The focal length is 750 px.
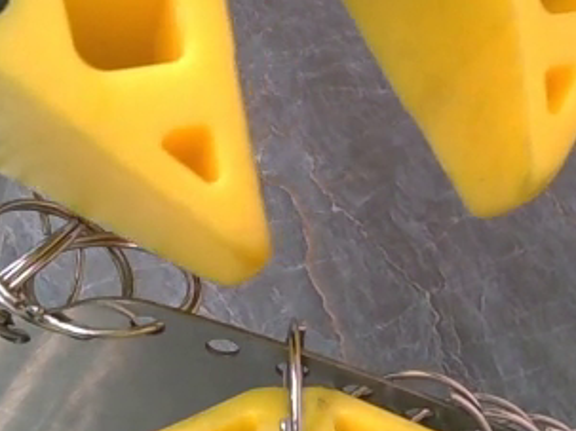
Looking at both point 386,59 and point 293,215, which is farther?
point 293,215

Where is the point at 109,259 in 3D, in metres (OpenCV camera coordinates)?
(-0.064, 0.015, 0.270)

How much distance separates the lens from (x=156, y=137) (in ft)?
0.23

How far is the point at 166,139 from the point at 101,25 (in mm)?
15

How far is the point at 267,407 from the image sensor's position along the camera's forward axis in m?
0.09

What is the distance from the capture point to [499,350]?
25.8 cm

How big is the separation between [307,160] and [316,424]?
9.09 inches

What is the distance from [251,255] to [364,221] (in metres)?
0.22

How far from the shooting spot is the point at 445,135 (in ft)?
0.34

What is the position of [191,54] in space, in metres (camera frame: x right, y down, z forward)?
(-0.009, -0.016, 0.072)

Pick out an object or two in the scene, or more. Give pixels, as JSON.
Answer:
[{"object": "keyring", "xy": [289, 386]}]

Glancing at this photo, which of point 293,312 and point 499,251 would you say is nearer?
point 293,312

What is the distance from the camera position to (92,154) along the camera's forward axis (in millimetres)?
71

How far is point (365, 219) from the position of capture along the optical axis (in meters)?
0.29

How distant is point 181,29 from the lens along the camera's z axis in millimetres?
72

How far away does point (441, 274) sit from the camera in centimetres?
27.6

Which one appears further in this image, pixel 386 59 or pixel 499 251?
pixel 499 251
